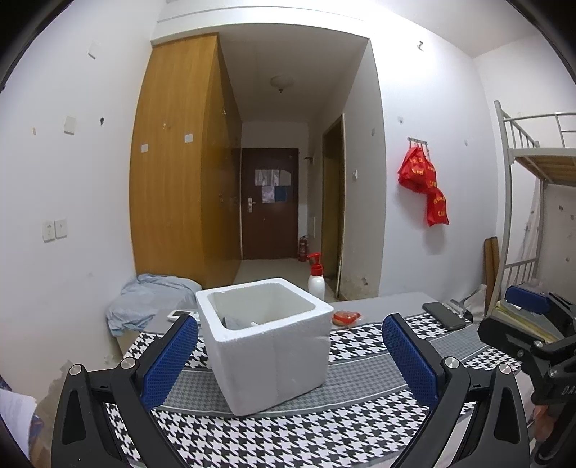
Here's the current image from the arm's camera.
Q1. How far into the scene is point 422,207, counting from the camera?
a. 5 ft
b. 2 ft
A1. a. 5 ft

Q2. Compute the depth of point 140,304 in camera coordinates.
a. 1 ft
b. 4 ft
c. 2 ft
A2. b. 4 ft

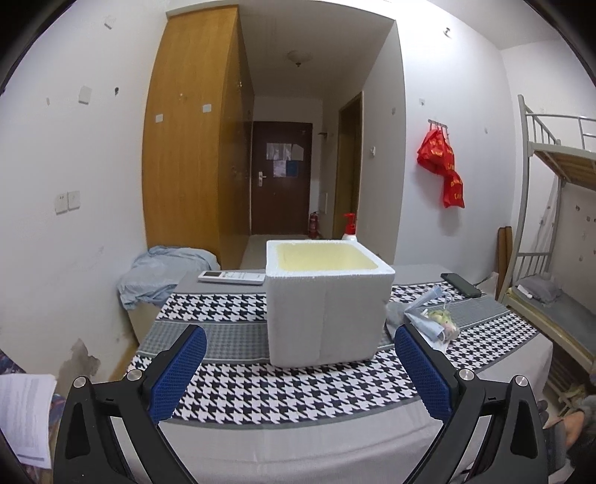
Q3. How far into the scene is point 405,153, counting from the camera?
a. 1 ft
b. 2 ft
c. 4 ft
d. 3 ft
A3. c. 4 ft

Q4. Compute the depth of point 408,210 in camera coordinates.
a. 1 ft
b. 2 ft
c. 5 ft
A4. c. 5 ft

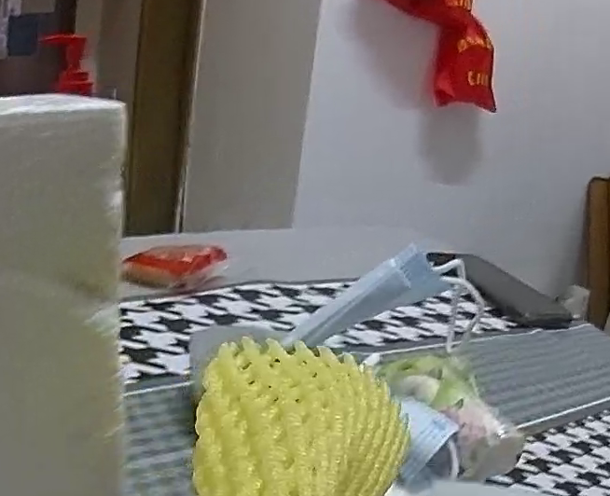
Q5. How far into the scene is point 583,7, counting from the camera?
a. 25 ft
b. 12 ft
c. 6 ft
A5. c. 6 ft

Q6. Compute the depth of point 566,34 in camera coordinates.
a. 22 ft
b. 12 ft
c. 3 ft
d. 6 ft
A6. d. 6 ft

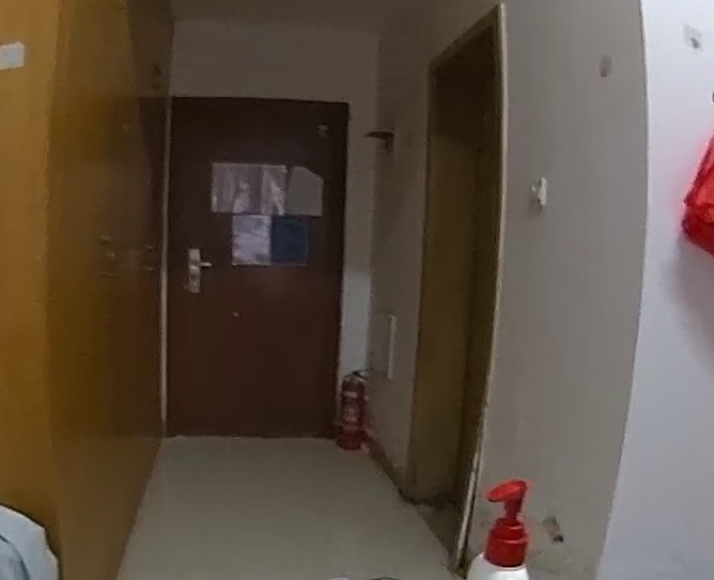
Q7. How far into the scene is point 263,355, counting from the camera?
a. 13 ft
b. 3 ft
c. 8 ft
d. 5 ft
A7. a. 13 ft

Q8. Compute the depth of point 305,311 in camera coordinates.
a. 13 ft
b. 51 ft
c. 101 ft
d. 25 ft
A8. a. 13 ft

